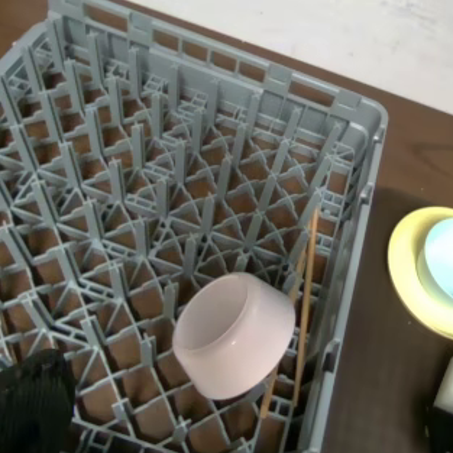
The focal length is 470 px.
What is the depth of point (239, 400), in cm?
47.2
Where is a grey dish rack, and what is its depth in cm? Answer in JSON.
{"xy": [125, 174], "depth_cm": 57.6}
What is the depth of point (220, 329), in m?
0.40
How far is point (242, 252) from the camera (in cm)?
55.0
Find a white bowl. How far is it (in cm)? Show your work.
Position in the image: (233, 332)
Opposite edges: (189, 377), (277, 289)
Size in pixels = √((277 - 189)² + (377 - 289)²) = 124 px
Physical size ≈ 10.9 cm
Distance = focal length · physical size / size in pixels = 470 · 10.9 / 124 = 41.3 cm
